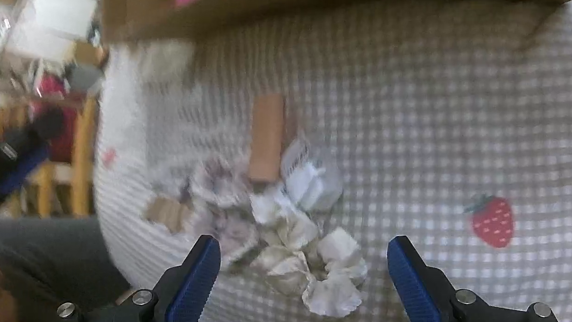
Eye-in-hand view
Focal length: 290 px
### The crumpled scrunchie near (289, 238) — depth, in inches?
about 4.8 in

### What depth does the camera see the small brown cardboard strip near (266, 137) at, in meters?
about 0.160 m

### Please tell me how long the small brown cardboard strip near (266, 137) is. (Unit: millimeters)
about 50 mm

